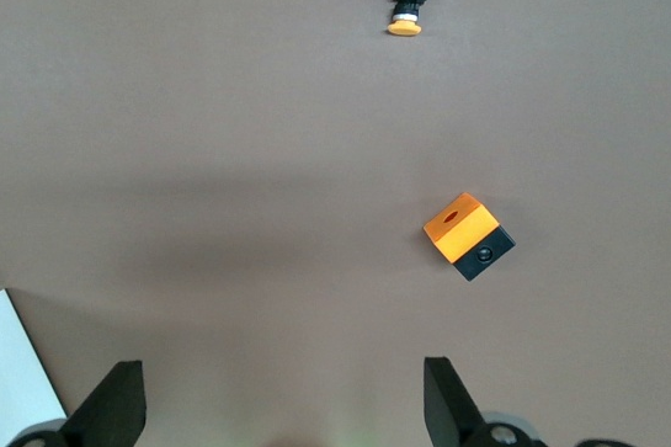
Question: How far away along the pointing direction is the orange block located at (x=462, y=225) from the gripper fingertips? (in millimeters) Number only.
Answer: 387

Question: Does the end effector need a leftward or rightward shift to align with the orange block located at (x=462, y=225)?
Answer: right

